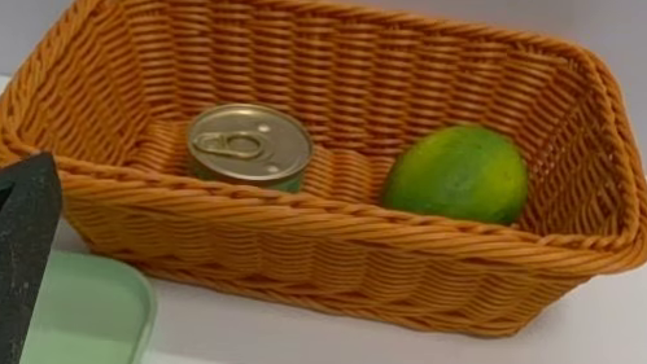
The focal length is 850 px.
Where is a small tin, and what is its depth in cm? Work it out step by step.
Position in the image: (249, 144)
Edge pixels: (186, 134), (311, 155)
Size in the image = sqrt((311 - 186)^2 + (155 - 134)^2) = 127 px
Actual size ≈ 6.7 cm
Depth = focal length * actual size / size in the image = 850 * 6.7 / 127 = 44.8 cm
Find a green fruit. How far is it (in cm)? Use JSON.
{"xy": [458, 175], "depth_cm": 40.8}
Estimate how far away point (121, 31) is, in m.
0.485
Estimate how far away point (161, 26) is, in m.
0.497
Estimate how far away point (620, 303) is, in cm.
47.1
